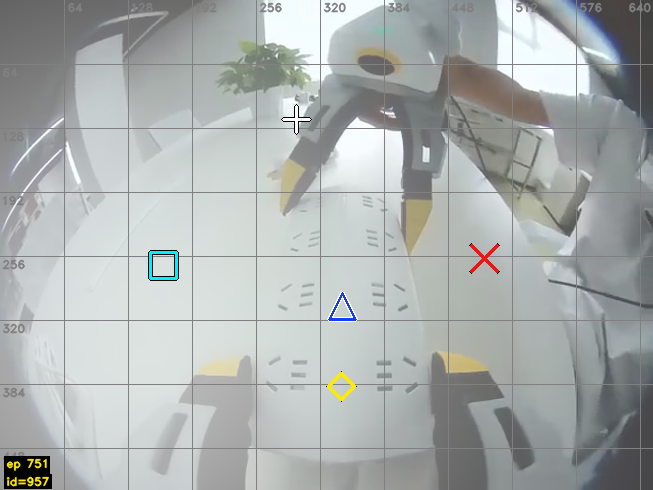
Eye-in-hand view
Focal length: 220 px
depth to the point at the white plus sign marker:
0.57 meters.
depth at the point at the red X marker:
0.17 meters.
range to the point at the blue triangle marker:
0.11 meters.
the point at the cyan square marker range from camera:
0.18 meters.
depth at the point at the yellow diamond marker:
0.08 meters.
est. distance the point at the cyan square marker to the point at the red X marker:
0.32 meters.
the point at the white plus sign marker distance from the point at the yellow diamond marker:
0.71 meters.
